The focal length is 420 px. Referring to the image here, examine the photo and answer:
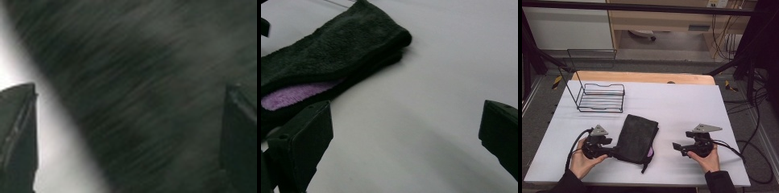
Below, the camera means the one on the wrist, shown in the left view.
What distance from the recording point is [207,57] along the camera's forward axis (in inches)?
5.60

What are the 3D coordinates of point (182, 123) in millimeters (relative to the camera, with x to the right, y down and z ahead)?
(16, 8, 130)

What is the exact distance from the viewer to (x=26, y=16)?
0.143 metres

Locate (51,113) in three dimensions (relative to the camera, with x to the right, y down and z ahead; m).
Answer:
(-0.025, 0.006, 0.133)

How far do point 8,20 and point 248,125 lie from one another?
9.8 cm

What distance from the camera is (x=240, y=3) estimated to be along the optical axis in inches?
6.16

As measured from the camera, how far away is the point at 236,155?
89 millimetres

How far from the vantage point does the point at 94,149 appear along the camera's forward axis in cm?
12.8

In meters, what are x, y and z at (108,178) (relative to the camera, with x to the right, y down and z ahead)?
(-0.007, 0.026, 0.135)

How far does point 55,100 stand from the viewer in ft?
0.432

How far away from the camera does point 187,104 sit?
0.133m

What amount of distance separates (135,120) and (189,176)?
23 millimetres

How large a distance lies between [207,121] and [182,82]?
15 millimetres

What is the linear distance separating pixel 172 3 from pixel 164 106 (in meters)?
0.040

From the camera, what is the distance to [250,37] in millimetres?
151

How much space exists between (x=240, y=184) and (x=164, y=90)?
0.052 metres

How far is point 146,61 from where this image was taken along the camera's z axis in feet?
0.450
